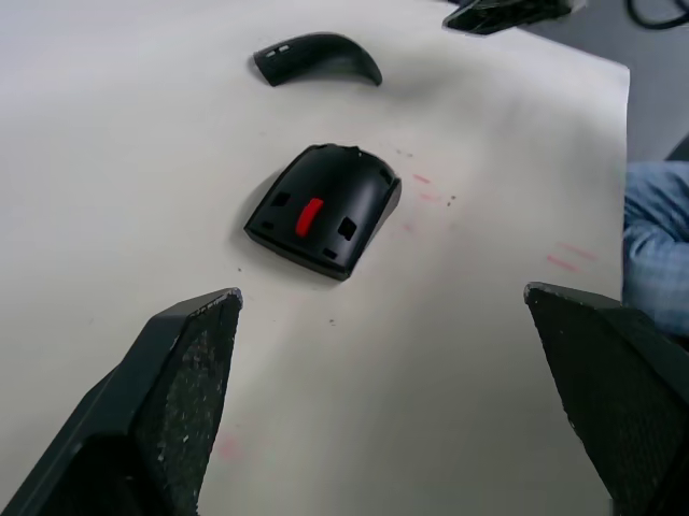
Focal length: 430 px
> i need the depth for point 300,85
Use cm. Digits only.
34.0
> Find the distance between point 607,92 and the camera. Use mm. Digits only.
481
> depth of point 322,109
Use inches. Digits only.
12.6
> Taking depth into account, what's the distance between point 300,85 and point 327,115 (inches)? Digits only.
1.9
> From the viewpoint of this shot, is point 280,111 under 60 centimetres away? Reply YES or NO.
YES.
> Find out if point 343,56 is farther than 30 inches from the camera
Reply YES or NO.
NO.
